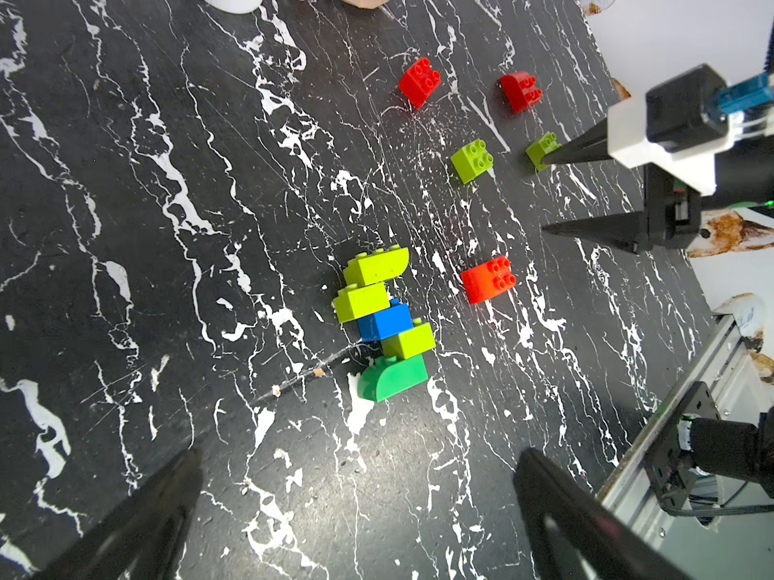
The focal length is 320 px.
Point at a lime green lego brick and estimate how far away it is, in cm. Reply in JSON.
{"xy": [373, 268], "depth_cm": 24.2}
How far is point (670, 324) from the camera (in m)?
0.480
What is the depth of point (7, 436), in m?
0.168
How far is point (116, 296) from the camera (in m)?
0.199
